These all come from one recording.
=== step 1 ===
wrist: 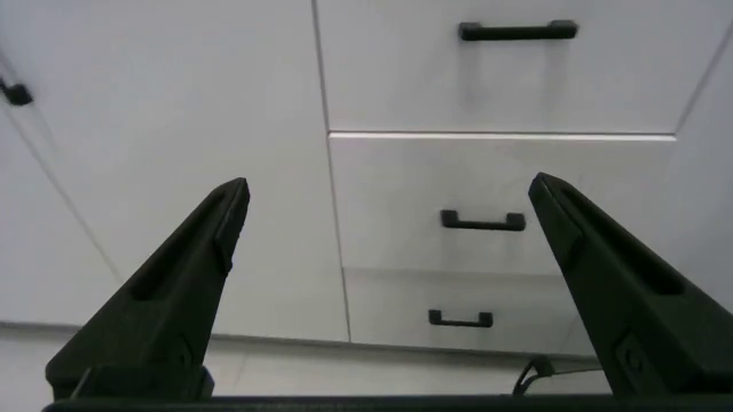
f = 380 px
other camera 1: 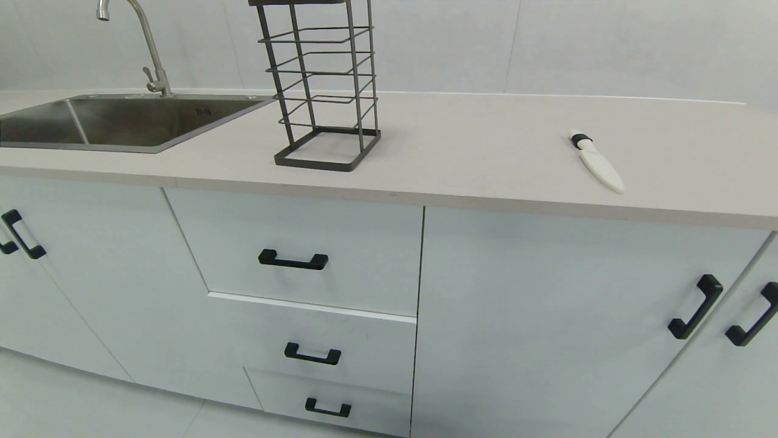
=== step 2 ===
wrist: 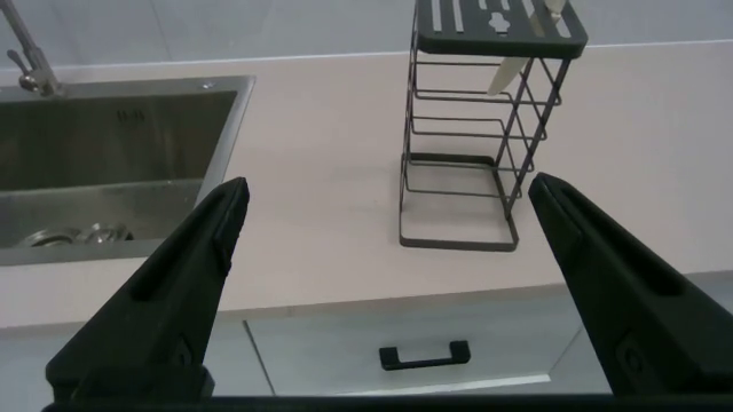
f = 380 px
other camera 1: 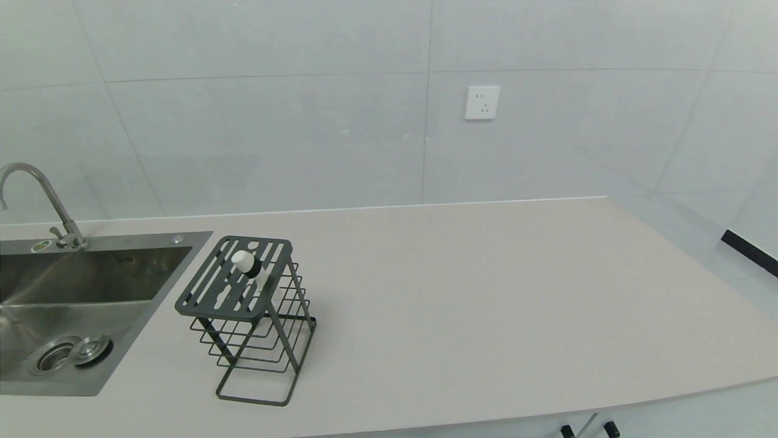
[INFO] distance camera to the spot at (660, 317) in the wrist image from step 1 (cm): 7.4
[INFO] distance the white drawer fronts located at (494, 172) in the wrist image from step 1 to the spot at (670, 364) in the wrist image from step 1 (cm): 38.4
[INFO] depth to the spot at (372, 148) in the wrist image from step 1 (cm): 42.6
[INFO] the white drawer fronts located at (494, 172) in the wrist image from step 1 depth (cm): 43.6
